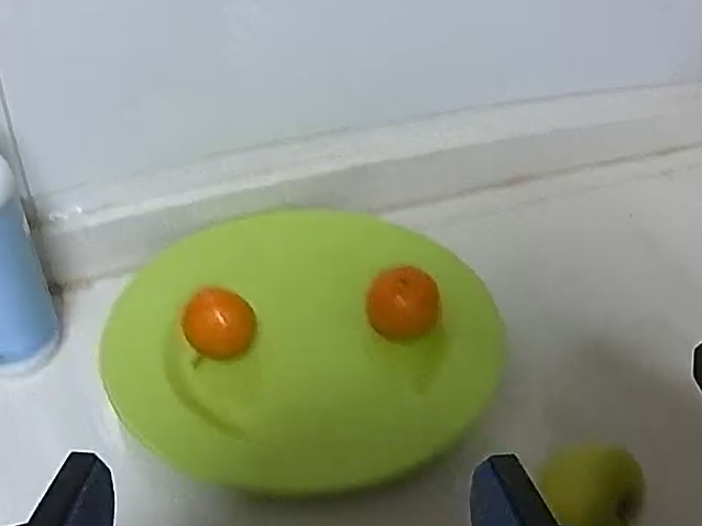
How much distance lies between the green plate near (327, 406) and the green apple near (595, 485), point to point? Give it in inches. Approximately 5.7 inches.
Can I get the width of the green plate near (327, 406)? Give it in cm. Approximately 22.0 centimeters.
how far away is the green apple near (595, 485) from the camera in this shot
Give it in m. It's roughly 0.252 meters from the lens.
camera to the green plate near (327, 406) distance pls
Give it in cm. The camera is 34.7 centimeters from the green plate near (327, 406).
